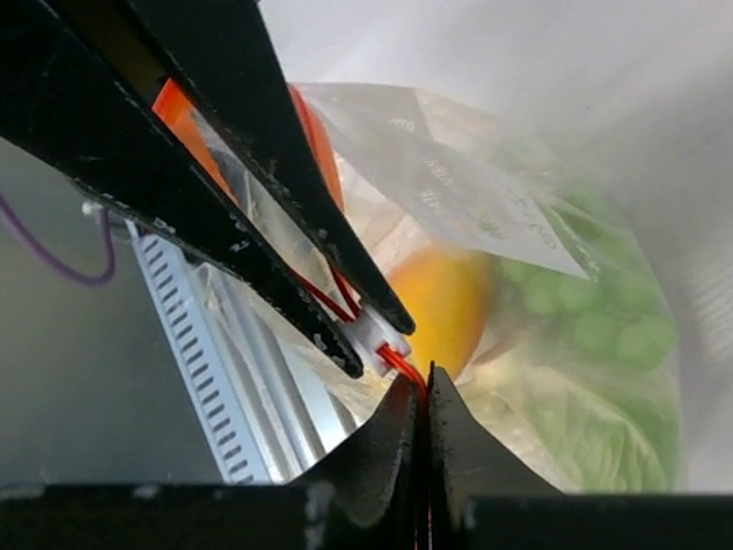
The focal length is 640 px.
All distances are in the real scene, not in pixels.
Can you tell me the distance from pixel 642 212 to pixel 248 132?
260 mm

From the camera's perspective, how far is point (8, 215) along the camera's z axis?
61.2 centimetres

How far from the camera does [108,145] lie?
11.6cm

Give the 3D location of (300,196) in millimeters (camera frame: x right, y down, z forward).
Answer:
(-14, -17, 141)

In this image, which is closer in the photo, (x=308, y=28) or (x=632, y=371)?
(x=632, y=371)

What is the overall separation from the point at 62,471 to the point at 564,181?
1.615ft

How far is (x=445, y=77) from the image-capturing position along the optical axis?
396 millimetres

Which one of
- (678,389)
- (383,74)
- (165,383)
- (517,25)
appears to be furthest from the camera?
(165,383)

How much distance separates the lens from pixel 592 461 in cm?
32.4

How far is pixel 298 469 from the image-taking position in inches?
17.15

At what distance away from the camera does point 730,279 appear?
300 millimetres

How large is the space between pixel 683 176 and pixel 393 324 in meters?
0.224

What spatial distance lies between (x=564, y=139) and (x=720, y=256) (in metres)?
0.105

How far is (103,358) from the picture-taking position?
0.551 metres

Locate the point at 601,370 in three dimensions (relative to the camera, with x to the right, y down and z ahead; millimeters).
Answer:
(125, 51, 327)

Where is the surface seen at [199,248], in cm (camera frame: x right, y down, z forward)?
(-3.3, -0.5, 13.3)

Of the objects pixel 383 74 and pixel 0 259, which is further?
pixel 0 259

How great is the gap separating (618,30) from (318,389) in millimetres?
284

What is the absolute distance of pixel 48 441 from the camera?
0.584 m

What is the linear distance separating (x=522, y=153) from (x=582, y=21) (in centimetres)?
7.8

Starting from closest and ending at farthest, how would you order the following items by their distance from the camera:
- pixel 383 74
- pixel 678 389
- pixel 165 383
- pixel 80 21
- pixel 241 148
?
1. pixel 80 21
2. pixel 241 148
3. pixel 678 389
4. pixel 383 74
5. pixel 165 383

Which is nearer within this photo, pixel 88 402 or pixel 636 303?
pixel 636 303

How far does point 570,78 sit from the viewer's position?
35.2 cm
